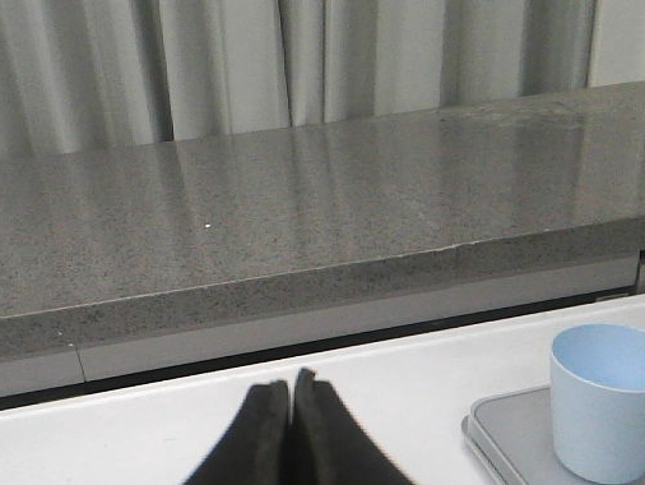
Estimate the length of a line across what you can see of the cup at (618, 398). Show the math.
True size: about 10.1 cm
Opposite edges: (618, 326), (618, 484)
Size in pixels = 484 - 326 = 158 px
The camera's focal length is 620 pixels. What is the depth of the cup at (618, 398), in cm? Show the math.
Depth = focal length * true size / size in pixels = 620 * 10.1 / 158 = 39.6 cm
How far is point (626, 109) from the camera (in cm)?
105.2
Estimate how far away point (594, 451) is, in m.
0.394
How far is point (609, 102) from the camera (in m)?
1.104
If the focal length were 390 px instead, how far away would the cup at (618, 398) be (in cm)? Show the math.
Depth = focal length * true size / size in pixels = 390 * 10.1 / 158 = 24.9 cm
